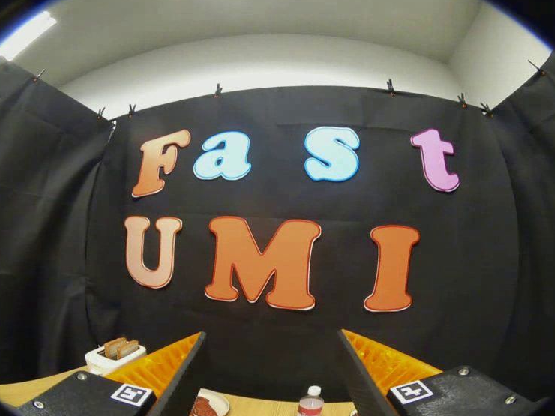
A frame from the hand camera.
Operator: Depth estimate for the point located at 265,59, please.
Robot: I'd say 38.0 in.
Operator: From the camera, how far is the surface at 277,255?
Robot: 26.3 in from the camera.
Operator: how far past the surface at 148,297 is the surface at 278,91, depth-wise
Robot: 5.4 in farther.
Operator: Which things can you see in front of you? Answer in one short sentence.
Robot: I can see a black curtain with colourful letters, clips, a bottle with a white cap, a white container with brown items, a dish of food and my gripper's fingers.
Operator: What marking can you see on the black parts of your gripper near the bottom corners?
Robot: Each one has a black-and-white square marker on it.
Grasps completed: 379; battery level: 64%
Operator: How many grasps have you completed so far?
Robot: I have completed 379 grasps so far.
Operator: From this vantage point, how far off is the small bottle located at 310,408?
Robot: The small bottle located at 310,408 sits about 13.5 in away.
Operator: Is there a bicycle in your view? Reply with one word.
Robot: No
